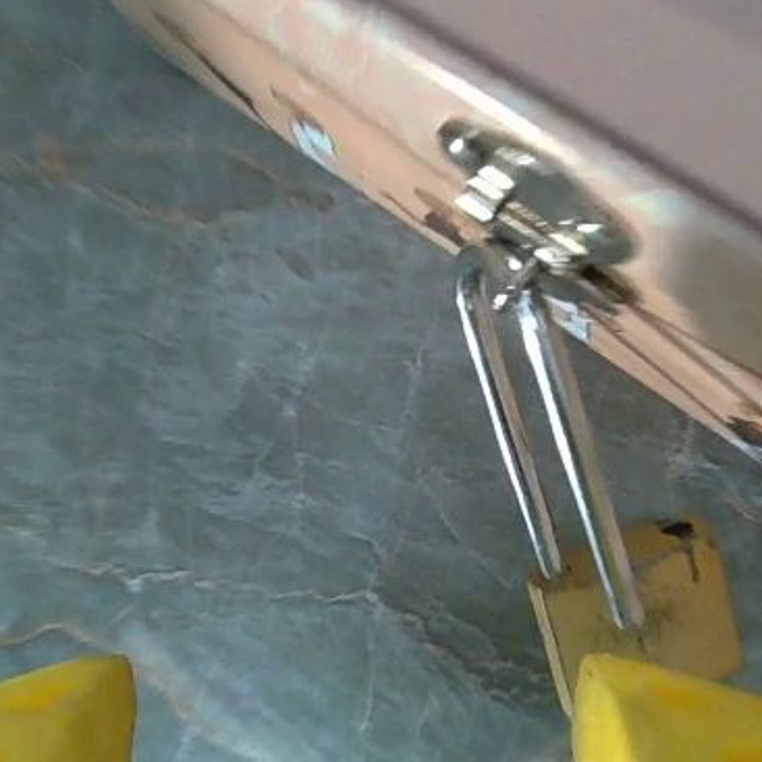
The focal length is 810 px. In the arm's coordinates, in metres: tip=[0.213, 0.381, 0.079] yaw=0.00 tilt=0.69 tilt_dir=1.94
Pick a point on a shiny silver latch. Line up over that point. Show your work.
Shiny silver latch: at (549, 231)
Going straight down, the gripper lands at: (445, 636)
Gap right in the picture ≈ 0.024 m
Gap up in the picture ≈ 0.052 m
Picture right, in the arm's axes = (cos(yaw), sin(yaw)) = (cos(0.00), sin(0.00)) = (1.000, 0.000)
Picture up, in the arm's axes = (-sin(yaw), cos(yaw)) = (0.000, 1.000)
Move = gap right × picture right + gap up × picture up = 0.024 × (1.000, 0.000) + 0.052 × (0.000, 1.000) = (0.024, 0.052) m
New position = tip + move = (0.213, 0.381) + (0.024, 0.052) = (0.237, 0.433) m
Distance to move = √(0.024² + 0.052²) = 0.057 m
Lined up before the move (within 0.02 m)? 0.057 ≥ 0.02, so no
